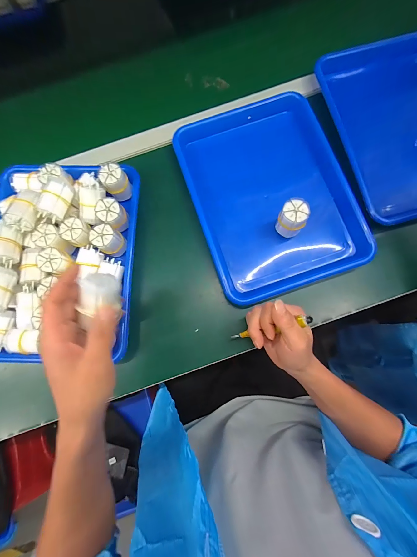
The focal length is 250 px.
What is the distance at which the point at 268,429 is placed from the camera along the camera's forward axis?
0.416 metres

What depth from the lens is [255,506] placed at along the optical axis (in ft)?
0.820

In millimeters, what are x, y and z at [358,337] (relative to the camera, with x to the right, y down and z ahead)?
(441, 172, 732)

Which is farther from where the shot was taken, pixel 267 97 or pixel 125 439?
pixel 125 439

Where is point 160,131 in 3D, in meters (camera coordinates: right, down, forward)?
(-0.085, -0.262, 0.442)

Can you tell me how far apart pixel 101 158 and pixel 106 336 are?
360 mm

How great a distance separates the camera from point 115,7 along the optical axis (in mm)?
560

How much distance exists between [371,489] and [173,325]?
32.8cm

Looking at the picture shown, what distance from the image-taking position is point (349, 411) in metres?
0.347

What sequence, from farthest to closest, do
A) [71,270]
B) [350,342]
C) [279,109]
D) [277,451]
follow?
[350,342], [279,109], [277,451], [71,270]

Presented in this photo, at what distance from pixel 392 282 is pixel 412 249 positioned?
6.3cm

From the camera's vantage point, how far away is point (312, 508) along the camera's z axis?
0.232 metres

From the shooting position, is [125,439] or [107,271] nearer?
[107,271]

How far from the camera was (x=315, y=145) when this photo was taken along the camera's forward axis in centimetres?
43.2

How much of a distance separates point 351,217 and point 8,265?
1.777 ft

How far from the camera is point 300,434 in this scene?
0.403m

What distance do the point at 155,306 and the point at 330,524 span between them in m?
0.348

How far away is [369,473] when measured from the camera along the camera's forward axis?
0.244 meters

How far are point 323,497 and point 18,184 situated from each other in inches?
23.74

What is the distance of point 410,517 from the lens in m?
0.199

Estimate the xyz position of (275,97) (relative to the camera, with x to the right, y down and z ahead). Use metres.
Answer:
(0.119, -0.324, 0.445)

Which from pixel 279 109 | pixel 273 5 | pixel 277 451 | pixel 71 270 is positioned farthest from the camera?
pixel 273 5

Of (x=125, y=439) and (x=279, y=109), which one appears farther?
(x=125, y=439)
